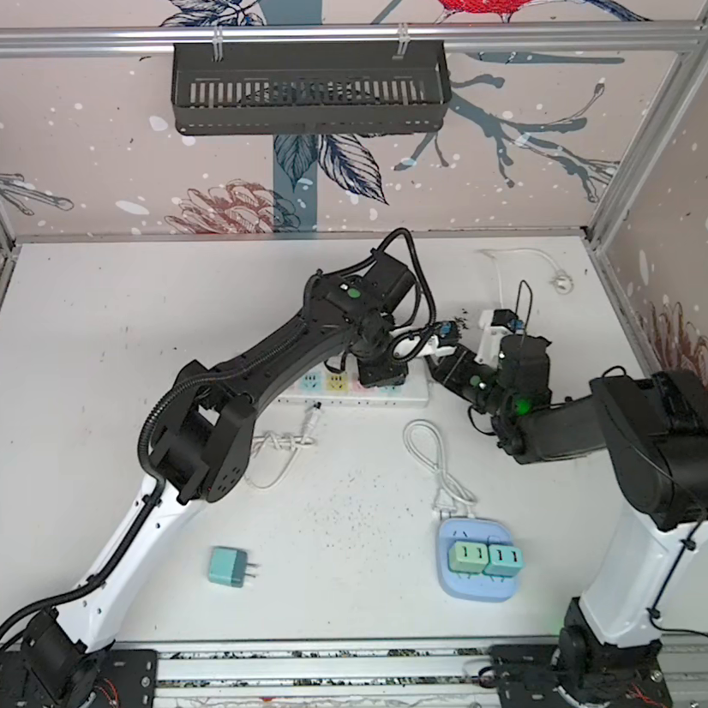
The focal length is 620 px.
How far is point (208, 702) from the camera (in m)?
0.738
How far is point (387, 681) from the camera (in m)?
0.763
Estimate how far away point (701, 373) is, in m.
0.975
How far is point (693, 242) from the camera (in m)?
0.970
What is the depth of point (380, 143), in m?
1.122
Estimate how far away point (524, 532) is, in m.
0.862
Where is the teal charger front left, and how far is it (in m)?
(227, 567), 0.818 m
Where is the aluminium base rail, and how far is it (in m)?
(443, 685), 0.758 m
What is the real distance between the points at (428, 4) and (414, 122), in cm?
18.2
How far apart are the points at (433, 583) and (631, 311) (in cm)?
67.2
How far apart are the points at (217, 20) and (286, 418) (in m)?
0.626
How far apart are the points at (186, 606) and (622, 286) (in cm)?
96.9
